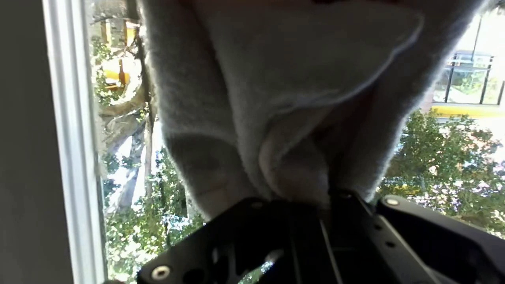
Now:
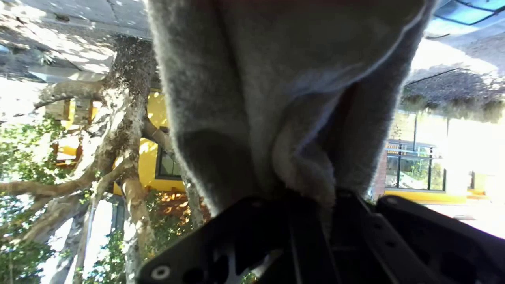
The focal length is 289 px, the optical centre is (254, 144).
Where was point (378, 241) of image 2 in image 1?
on the gripper
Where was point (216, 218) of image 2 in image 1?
on the gripper
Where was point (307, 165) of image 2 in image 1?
moved
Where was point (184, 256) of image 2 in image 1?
on the gripper
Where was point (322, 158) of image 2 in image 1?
moved
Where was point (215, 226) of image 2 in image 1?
on the gripper
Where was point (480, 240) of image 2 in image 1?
on the gripper
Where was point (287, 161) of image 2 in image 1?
moved
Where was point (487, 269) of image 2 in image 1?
on the gripper
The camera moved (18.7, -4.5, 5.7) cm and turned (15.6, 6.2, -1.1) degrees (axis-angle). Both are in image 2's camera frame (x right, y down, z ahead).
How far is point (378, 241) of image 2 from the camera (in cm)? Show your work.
Same point in image 1: it moves with the camera, so can't triangulate
Depth ≈ 9.0 cm
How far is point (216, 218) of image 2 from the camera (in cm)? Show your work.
Same point in image 1: it moves with the camera, so can't triangulate
Depth ≈ 11.0 cm
